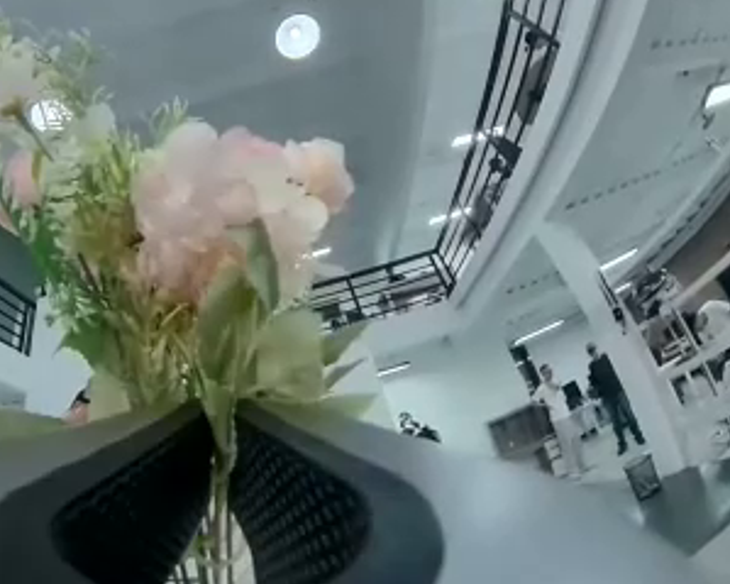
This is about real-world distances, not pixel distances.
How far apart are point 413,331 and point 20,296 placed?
16.901 feet

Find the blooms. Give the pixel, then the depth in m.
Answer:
(179,223), 0.097 m

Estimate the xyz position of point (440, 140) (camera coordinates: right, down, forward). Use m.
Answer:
(1.148, -2.058, 5.113)

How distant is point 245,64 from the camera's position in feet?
12.52

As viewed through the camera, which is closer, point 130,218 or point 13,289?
point 130,218

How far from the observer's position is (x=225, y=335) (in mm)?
103

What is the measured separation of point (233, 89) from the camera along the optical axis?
4.04 metres

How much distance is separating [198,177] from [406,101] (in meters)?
5.41

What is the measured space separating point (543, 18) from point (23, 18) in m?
5.10

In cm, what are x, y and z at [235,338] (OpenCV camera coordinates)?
(-3.7, 1.5, 10.5)

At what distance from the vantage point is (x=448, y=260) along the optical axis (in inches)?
222.51

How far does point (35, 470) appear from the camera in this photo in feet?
0.16

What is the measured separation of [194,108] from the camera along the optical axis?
4.03m

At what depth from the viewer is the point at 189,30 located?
10.409 ft

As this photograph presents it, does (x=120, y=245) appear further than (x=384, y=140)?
No

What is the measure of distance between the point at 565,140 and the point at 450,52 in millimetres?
2139

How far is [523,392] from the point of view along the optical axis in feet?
17.83

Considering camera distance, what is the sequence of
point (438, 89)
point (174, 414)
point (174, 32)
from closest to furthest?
point (174, 414), point (174, 32), point (438, 89)
